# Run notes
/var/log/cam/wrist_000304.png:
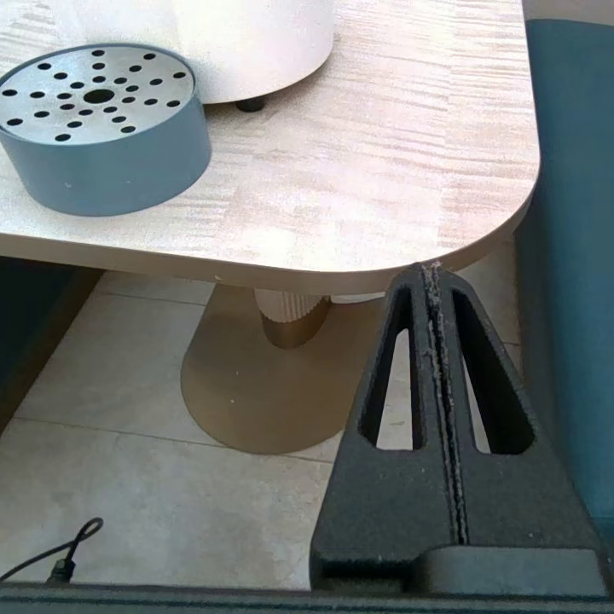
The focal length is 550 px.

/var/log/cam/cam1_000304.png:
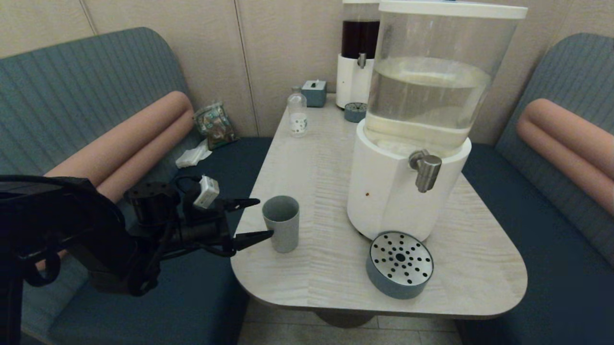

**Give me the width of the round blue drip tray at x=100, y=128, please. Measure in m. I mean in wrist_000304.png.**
0.111 m

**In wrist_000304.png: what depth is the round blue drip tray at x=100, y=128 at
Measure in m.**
0.302 m

